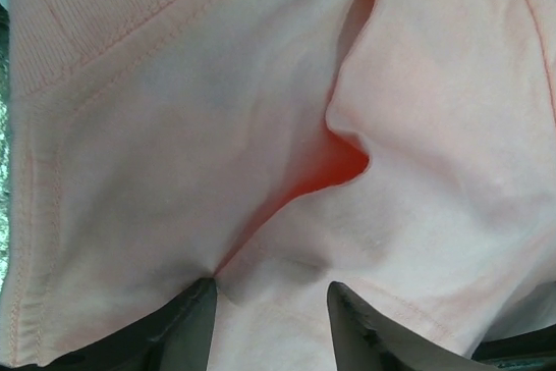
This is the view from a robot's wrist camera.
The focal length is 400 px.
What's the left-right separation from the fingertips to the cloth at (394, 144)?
0.048 m right
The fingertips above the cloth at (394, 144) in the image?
no
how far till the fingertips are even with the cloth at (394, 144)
0.048 m
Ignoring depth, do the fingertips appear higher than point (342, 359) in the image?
yes
